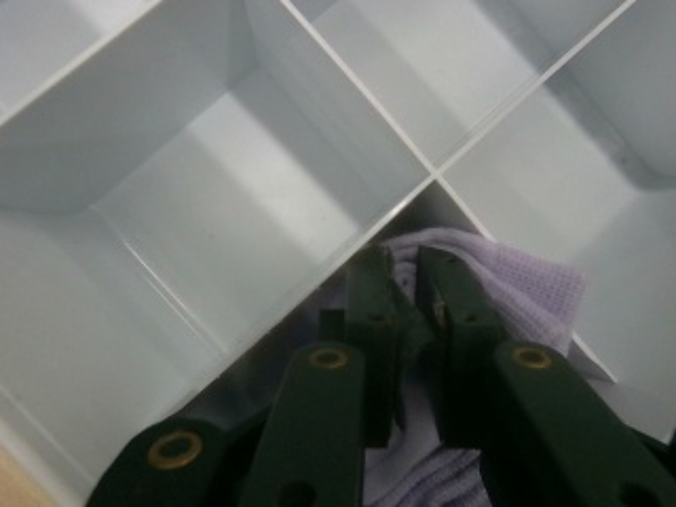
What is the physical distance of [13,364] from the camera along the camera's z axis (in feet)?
0.246

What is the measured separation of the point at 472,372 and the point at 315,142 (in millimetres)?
96

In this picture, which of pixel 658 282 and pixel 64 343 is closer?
pixel 64 343

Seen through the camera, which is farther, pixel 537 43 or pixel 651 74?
pixel 537 43

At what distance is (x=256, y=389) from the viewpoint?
0.125 meters

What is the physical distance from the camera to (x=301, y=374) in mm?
63

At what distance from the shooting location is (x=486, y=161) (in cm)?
15.0

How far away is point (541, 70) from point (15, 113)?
147mm

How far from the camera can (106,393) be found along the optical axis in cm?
8.8

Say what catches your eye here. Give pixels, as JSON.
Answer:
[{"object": "pale purple cloth", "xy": [535, 290]}]

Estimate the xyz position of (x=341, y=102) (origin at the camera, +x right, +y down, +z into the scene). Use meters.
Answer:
(0.001, -0.035, 0.108)

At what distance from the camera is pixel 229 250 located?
143mm

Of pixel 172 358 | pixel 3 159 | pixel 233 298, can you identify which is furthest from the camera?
pixel 233 298

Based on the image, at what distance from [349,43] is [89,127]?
3.24 inches

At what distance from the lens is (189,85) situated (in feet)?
0.412

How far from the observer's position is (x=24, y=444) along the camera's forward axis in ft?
0.216

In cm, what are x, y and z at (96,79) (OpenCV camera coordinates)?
(-5.0, -3.6, 9.7)

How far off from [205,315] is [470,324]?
9.6 cm
